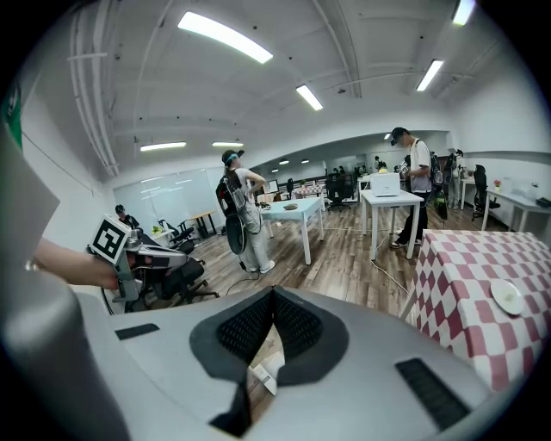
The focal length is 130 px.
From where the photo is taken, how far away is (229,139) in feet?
14.797

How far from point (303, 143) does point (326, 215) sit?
100.44 inches

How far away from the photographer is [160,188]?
10.486ft

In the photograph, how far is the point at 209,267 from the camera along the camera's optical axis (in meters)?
2.101

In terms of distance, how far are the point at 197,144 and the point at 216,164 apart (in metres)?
1.015

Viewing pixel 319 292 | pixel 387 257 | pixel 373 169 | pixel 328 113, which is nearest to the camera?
pixel 319 292

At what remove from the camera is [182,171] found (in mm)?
3658

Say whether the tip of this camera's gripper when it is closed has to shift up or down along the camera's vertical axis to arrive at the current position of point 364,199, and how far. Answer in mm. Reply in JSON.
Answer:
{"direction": "up", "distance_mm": 424}

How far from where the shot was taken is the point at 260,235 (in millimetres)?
1572

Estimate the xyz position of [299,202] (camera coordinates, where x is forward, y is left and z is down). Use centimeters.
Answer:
(184.9, -35.9, -29.4)

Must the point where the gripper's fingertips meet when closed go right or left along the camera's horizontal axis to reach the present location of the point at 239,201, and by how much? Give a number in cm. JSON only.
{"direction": "left", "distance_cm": 35.3}

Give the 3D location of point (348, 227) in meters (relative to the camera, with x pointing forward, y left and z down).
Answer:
(2.348, -1.442, 0.089)

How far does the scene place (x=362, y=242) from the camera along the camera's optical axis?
5.805 feet

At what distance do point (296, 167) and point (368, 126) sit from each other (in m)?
3.311

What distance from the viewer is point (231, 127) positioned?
12.971ft

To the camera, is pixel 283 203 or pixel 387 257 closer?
pixel 387 257

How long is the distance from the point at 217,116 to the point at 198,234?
149.76 inches

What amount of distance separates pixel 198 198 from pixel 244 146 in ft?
9.392

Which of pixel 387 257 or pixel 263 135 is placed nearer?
pixel 387 257

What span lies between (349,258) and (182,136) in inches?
210.65

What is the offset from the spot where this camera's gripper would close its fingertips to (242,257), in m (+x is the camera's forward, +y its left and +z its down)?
(1.613, 0.428, 0.420)

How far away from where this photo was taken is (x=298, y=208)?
1.564m

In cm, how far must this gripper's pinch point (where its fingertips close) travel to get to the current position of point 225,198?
137.1

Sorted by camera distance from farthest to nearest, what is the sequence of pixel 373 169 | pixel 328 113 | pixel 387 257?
pixel 373 169, pixel 328 113, pixel 387 257

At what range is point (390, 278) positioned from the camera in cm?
102.2

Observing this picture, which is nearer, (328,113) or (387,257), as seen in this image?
(387,257)

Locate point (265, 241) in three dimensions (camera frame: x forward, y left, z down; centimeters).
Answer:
(167.6, 11.3, 23.8)
